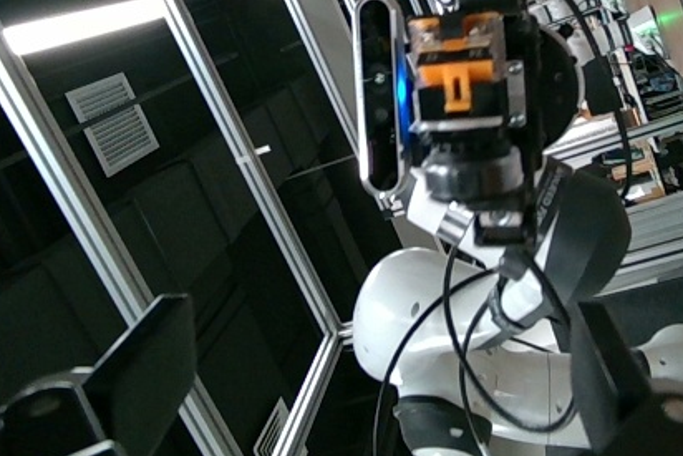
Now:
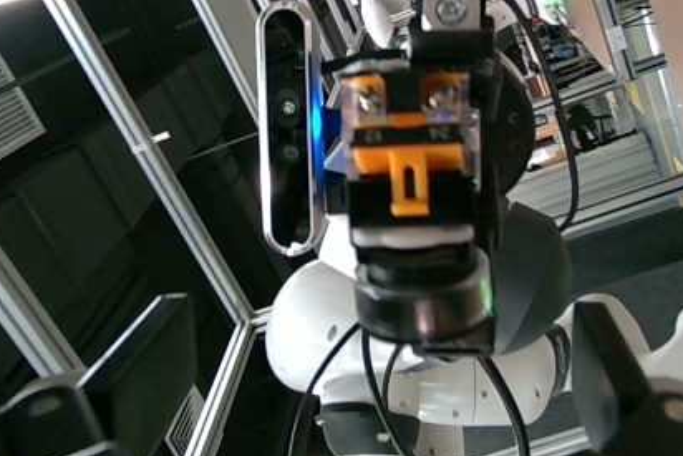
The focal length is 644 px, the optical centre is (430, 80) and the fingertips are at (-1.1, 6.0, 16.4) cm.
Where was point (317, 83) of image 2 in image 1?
[401, 62]
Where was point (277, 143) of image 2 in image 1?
[371, 106]
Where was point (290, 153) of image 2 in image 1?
[381, 115]
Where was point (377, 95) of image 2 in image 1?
[434, 30]
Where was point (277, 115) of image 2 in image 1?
[371, 84]
